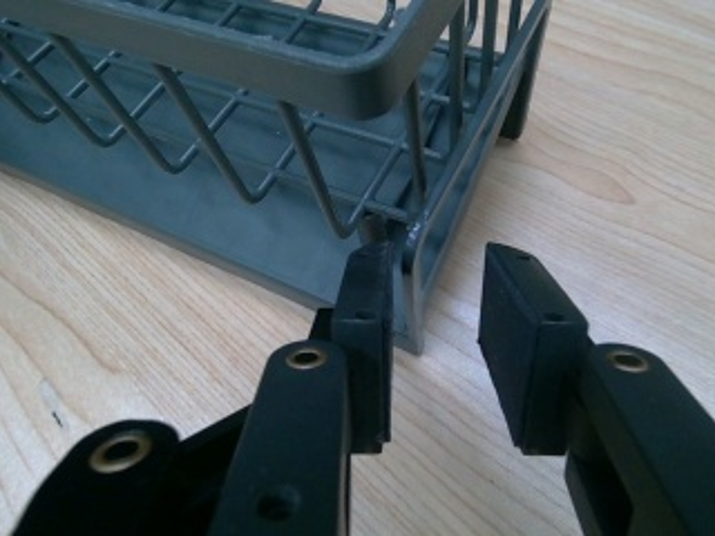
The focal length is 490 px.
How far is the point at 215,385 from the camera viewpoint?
15.6 cm

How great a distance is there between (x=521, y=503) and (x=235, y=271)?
0.372 feet

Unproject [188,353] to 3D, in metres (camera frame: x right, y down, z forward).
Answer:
(-0.054, 0.028, 0.162)

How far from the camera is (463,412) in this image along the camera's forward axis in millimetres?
139

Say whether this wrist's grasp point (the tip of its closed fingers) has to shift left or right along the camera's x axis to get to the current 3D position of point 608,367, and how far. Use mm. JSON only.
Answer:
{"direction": "right", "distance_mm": 17}

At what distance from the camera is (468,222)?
0.168 m

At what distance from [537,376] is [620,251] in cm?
10.2

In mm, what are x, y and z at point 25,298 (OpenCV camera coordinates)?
(-118, 11, 183)

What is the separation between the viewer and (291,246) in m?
0.154

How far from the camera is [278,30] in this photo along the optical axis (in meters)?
0.178

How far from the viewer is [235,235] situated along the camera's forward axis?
0.535 ft

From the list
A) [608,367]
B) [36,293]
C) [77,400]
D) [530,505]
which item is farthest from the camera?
[36,293]

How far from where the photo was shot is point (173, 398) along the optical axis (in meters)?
0.156

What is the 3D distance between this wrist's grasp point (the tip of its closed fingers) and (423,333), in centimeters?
4.3

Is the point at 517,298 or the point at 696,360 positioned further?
the point at 696,360

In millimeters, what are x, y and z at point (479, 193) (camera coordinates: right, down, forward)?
(44, -27, 173)

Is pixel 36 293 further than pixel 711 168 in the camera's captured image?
Yes

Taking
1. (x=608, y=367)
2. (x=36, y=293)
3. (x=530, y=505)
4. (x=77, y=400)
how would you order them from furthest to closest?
(x=36, y=293) → (x=77, y=400) → (x=530, y=505) → (x=608, y=367)

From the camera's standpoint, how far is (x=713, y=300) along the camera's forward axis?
0.463ft

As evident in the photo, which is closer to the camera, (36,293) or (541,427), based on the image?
(541,427)

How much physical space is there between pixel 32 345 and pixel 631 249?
0.668 ft

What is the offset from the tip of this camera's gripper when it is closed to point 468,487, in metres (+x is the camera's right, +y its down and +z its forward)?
(0.012, 0.053, 0.019)

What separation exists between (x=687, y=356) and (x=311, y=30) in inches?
6.46

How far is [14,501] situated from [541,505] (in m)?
0.150

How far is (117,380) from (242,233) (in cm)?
6.2

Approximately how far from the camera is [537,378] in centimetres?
7.4

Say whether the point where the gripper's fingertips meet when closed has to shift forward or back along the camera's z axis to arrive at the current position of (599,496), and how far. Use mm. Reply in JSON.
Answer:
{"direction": "back", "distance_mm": 46}
